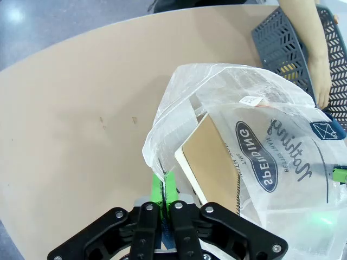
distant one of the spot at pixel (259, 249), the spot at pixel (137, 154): the spot at pixel (137, 154)
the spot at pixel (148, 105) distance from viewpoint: 343 mm
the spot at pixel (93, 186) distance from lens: 325 mm
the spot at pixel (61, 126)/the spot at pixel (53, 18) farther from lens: the spot at pixel (53, 18)
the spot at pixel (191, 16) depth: 356 mm
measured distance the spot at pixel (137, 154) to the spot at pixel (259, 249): 289 mm
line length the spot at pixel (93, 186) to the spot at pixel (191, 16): 384 mm
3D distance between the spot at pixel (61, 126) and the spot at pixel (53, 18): 1311 mm
